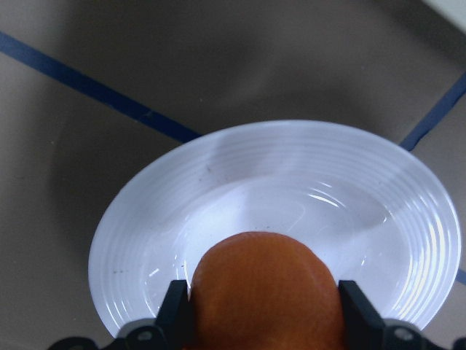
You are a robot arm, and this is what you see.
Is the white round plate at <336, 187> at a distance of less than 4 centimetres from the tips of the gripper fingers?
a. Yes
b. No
b
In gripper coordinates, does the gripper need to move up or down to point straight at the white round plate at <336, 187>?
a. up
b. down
a
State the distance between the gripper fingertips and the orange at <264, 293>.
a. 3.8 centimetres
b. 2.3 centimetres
a
